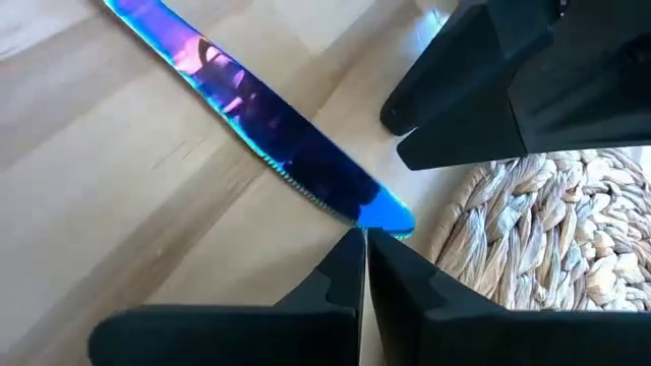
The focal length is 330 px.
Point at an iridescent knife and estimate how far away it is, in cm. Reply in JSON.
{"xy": [275, 130], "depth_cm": 9.8}
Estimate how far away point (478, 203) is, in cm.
11.2
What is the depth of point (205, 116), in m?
0.090
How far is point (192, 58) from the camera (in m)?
0.088
